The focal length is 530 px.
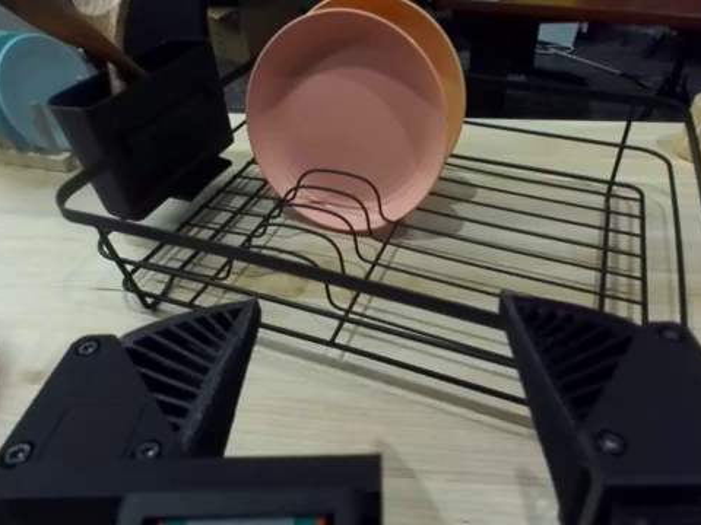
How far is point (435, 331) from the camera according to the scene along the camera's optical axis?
1.236ft

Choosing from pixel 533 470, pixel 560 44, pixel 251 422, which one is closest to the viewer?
pixel 533 470

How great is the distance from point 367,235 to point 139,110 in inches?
8.07

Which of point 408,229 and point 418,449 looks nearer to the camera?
point 418,449

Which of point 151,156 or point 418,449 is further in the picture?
point 151,156

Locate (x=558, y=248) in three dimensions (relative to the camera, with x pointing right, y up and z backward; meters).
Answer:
(0.175, 0.012, -0.441)

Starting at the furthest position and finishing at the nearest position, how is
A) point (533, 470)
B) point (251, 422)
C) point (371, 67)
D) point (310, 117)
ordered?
point (310, 117) > point (371, 67) > point (251, 422) > point (533, 470)

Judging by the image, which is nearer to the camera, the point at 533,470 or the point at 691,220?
the point at 533,470

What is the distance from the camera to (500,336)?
0.370 m

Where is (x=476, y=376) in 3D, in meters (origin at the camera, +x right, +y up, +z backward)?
(0.082, -0.075, -0.345)

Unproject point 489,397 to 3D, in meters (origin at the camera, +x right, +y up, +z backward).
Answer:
(0.088, -0.085, -0.334)

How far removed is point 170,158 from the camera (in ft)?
1.483

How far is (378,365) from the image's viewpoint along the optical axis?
0.358 metres

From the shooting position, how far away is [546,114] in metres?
2.615

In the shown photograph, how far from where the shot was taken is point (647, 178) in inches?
20.37

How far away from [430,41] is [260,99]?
0.149 meters

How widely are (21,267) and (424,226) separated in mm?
340

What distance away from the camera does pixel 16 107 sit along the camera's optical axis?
0.528 meters

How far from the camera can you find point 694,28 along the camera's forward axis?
49.35 inches

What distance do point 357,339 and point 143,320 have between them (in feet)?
0.521

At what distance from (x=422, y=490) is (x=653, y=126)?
0.522 meters

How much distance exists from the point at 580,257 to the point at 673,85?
81.73 inches

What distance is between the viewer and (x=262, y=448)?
1.042ft
